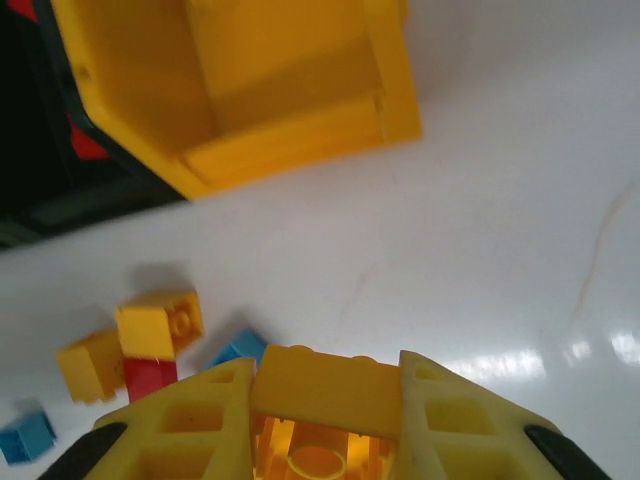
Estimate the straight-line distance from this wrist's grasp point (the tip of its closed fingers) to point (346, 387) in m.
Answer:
0.016

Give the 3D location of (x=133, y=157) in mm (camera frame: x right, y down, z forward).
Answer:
(-84, -38, 178)

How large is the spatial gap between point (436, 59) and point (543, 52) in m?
0.045

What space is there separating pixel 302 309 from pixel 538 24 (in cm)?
18.1

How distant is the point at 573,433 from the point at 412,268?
0.116 metres

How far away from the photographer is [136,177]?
7.56 inches

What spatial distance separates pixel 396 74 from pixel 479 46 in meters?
0.061

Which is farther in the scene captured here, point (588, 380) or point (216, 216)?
point (216, 216)

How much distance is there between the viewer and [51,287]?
0.296 metres

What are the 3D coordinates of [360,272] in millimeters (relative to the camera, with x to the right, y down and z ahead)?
(23, 18, 216)

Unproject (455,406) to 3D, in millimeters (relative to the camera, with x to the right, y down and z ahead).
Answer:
(25, 30, 71)

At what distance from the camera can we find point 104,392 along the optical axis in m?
0.257

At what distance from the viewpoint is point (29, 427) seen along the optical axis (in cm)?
31.5

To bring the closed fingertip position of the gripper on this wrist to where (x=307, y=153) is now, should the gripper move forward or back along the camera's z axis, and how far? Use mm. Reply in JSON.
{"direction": "forward", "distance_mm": 85}

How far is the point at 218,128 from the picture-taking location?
0.729 feet

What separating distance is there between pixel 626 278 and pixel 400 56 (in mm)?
143

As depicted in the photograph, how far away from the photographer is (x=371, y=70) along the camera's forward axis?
0.191 meters

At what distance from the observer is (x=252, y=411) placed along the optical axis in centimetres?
7.1

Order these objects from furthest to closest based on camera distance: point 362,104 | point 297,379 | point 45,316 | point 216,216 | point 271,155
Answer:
point 45,316, point 216,216, point 271,155, point 362,104, point 297,379

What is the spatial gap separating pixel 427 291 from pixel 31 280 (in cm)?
29.5

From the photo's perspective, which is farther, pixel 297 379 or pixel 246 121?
pixel 246 121

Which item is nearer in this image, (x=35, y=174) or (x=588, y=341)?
(x=588, y=341)

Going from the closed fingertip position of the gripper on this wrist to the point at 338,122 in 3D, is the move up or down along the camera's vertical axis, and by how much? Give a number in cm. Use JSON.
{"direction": "up", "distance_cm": 8.3}

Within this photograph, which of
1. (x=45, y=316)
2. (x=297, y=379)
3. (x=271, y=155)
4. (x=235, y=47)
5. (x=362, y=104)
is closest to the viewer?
(x=297, y=379)

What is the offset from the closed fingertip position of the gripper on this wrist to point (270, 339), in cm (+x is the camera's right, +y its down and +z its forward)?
(-3.1, 2.8, 15.0)

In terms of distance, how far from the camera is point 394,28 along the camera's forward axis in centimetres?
13.1

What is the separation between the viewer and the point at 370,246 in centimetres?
21.1
